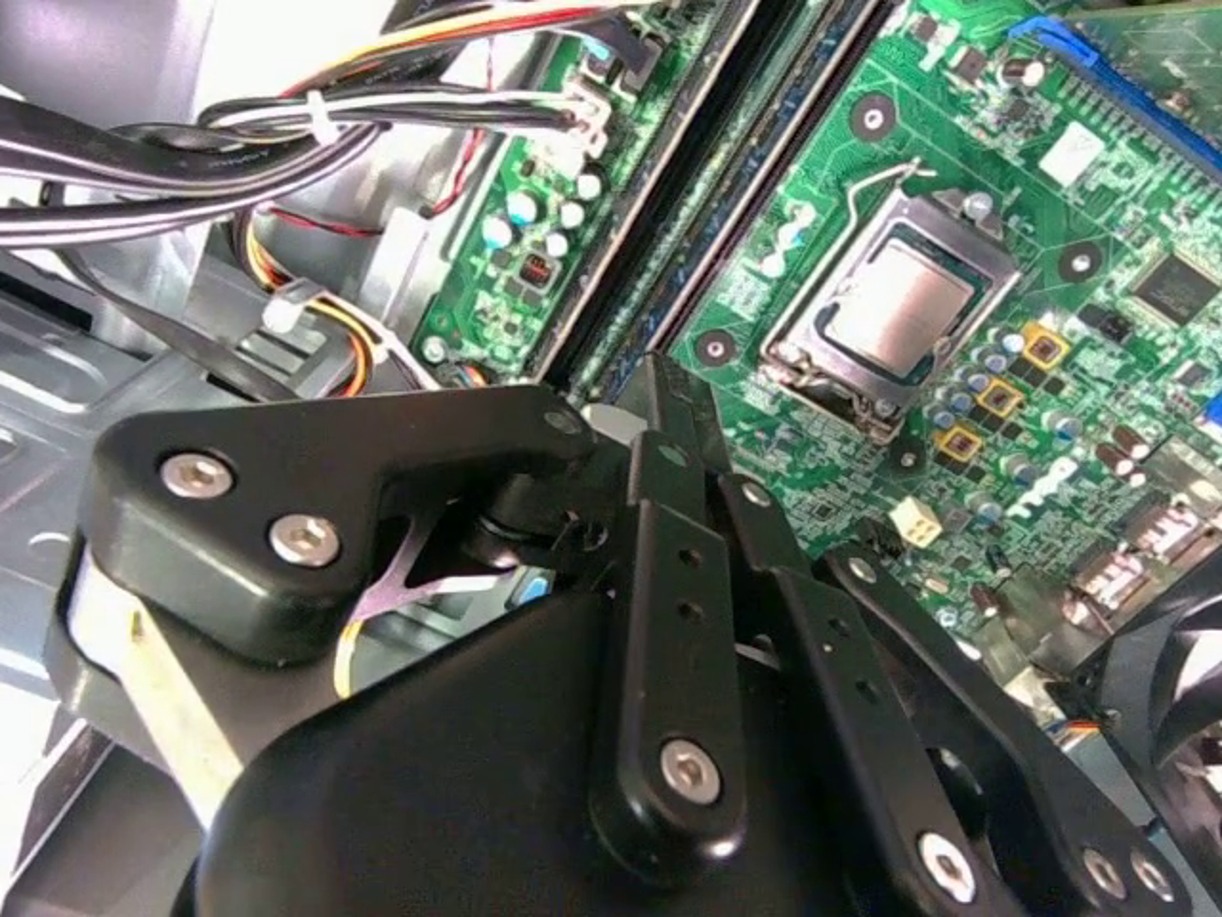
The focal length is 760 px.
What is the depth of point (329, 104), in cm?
14.8
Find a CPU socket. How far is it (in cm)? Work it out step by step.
Position in the image: (875, 323)
Edge pixels: (813, 404), (961, 219)
Span in the image = √((961 - 813)² + (404 - 219)²) = 237 px
True span ≈ 6.6 cm
Distance = focal length · true span / span in the image = 760 · 6.6 / 237 = 21.2 cm
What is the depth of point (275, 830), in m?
0.05
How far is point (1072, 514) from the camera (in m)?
0.25
